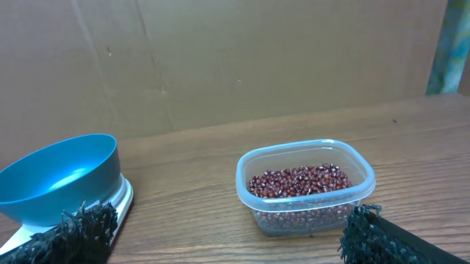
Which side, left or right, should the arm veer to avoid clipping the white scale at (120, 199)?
Right.
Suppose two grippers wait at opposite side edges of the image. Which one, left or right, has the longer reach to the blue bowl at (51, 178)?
Right.
